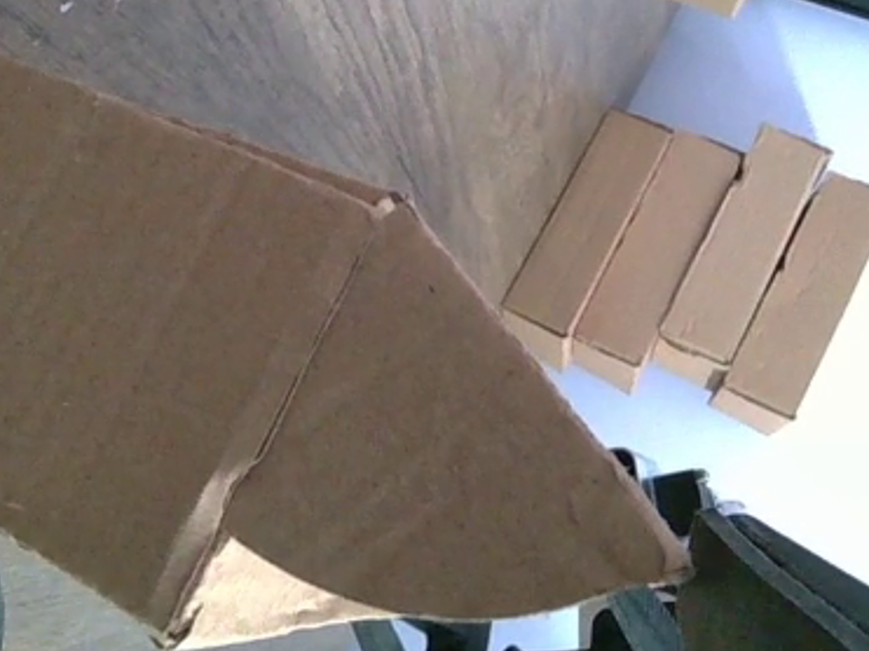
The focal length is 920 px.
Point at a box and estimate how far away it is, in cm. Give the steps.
Pixel: (176, 350)
Edge pixels: (65, 568), (326, 173)
Size in pixels = √((326 - 65)² + (568 - 173)²) = 473 px
True size ≈ 5.3 cm
Distance from the camera = focal length × true size / size in pixels = 920 × 5.3 / 473 = 10.3 cm
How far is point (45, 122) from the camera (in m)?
0.117
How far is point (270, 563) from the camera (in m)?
0.098
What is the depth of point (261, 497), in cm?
9.9
